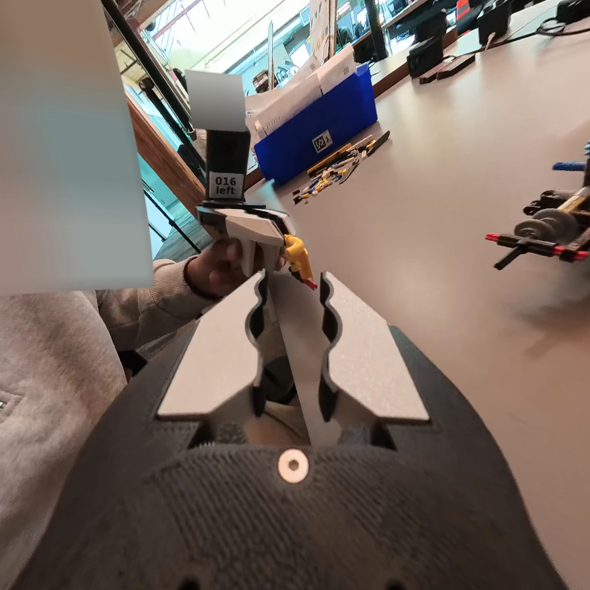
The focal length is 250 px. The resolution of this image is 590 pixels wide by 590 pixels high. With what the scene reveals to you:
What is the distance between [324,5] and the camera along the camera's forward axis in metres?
0.97

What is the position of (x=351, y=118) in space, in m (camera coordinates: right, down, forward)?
(0.123, -0.386, 0.540)

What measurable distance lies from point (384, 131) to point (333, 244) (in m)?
0.34

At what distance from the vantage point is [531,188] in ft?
0.66

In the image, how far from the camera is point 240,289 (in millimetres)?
112

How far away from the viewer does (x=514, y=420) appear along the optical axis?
0.11 meters

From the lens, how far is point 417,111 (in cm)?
46.0

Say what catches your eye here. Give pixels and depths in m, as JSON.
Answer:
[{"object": "model", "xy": [555, 223], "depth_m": 0.124}]

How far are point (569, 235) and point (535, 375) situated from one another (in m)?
0.07

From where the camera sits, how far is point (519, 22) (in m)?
0.50

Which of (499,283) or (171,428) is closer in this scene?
(171,428)

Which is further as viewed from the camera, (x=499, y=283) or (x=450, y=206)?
(x=450, y=206)

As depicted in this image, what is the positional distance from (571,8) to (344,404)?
68.5 cm

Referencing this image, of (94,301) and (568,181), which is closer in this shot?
(568,181)

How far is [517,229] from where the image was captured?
13.6 centimetres

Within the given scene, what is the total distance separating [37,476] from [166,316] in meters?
0.21

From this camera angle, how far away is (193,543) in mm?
40

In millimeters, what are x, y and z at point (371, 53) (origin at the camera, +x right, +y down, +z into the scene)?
(1116, -3543, 3634)
